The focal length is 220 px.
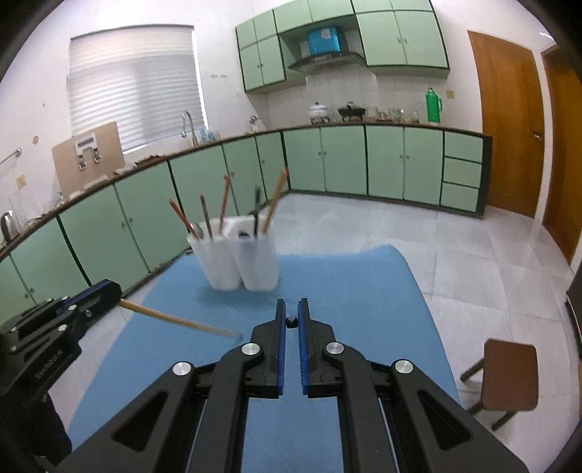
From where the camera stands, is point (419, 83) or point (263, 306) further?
point (419, 83)

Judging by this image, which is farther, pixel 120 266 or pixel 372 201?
pixel 372 201

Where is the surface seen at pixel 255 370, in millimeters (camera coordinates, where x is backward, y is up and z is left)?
(-69, -42, 12)

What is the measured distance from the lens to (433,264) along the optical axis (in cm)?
113.0

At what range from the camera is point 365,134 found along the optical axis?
1.771 m

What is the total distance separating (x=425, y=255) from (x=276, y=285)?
1176 mm

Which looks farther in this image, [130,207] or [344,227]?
[344,227]

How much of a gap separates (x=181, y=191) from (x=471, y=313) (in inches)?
75.99

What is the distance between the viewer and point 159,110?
4.993ft

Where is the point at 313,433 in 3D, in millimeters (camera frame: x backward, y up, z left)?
(-182, -205, -24)

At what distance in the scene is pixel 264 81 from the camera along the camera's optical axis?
206.6 cm

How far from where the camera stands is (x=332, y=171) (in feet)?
7.118

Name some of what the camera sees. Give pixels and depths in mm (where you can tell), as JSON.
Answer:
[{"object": "black chopstick", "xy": [291, 321], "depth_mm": 118}, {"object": "brown stool", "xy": [509, 378]}]

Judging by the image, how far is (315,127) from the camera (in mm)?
1999

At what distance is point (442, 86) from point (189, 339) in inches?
107.35

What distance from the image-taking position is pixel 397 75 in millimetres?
1643

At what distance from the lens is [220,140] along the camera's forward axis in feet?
5.281

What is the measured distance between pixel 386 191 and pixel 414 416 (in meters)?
2.181
